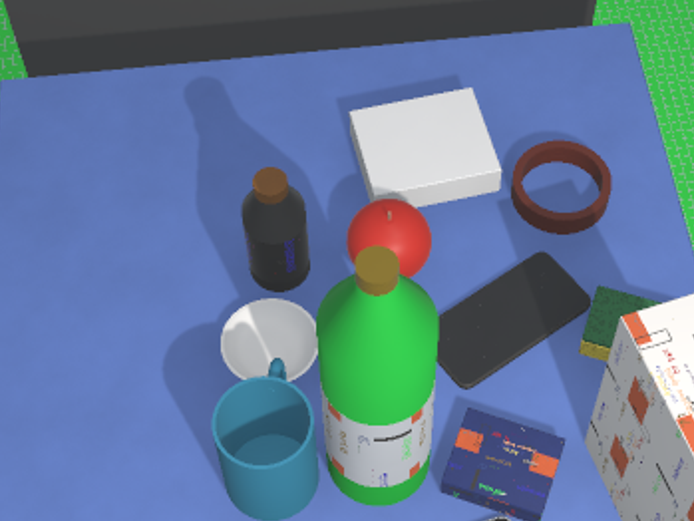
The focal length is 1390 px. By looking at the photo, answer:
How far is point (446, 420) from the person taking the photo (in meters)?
1.21

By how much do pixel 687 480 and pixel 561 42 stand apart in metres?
0.59

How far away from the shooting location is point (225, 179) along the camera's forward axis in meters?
1.35

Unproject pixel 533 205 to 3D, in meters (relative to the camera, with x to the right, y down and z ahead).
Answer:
(0.174, -0.051, 1.299)

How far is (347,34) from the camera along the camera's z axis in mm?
1640

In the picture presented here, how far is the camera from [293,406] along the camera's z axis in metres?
1.14

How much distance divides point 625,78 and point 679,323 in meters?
0.46

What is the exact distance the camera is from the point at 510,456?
116.3cm

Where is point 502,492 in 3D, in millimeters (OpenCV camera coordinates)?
(127, 190, 1146)

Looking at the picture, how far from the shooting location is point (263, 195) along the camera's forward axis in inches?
46.32

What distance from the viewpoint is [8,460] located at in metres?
1.20

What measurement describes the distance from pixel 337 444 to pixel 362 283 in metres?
0.22

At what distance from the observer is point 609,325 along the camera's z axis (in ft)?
4.01

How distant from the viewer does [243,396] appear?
1.13 metres

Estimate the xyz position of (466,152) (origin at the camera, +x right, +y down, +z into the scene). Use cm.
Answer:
(11.3, -10.3, 132.0)
